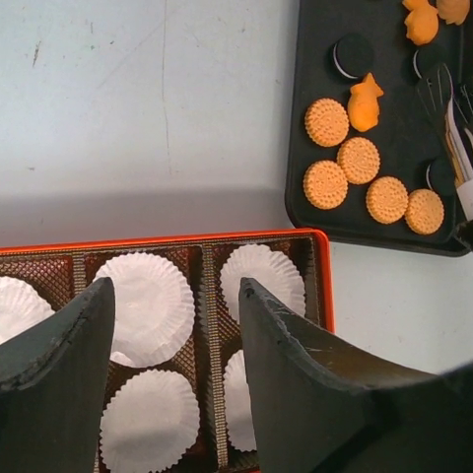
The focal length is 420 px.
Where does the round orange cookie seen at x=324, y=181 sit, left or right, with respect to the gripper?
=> right
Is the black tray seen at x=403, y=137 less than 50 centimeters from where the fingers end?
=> yes
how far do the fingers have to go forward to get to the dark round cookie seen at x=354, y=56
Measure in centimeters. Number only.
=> 34.5
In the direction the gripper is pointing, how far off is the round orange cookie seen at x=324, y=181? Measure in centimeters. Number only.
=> 22.9
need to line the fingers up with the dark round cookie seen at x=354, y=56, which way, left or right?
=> right
